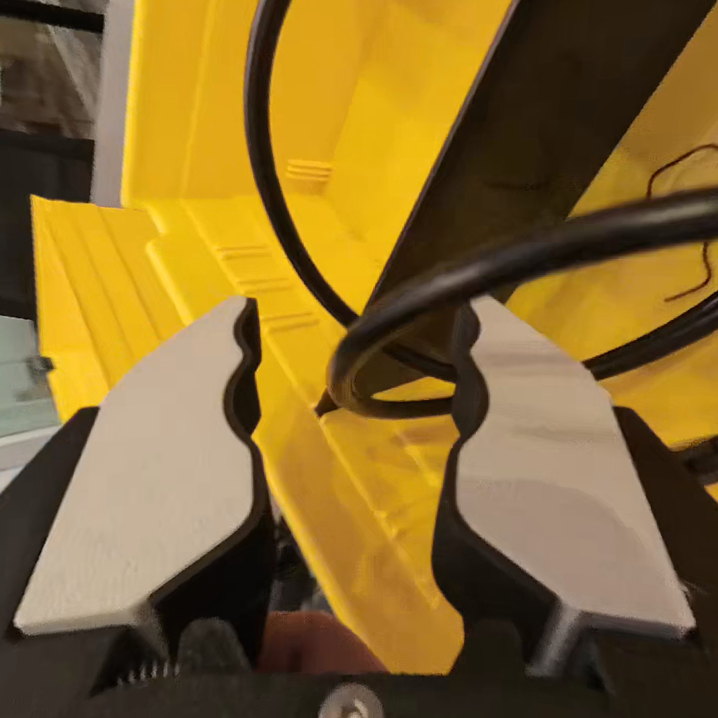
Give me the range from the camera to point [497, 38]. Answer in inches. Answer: roughly 4.5 inches
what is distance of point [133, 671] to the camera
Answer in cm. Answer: roughly 6.4 centimetres
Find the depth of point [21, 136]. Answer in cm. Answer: roughly 88.0 centimetres
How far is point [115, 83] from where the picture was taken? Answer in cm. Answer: roughly 56.3 centimetres
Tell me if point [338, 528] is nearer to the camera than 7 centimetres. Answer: nope
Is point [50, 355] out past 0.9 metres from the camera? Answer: nope
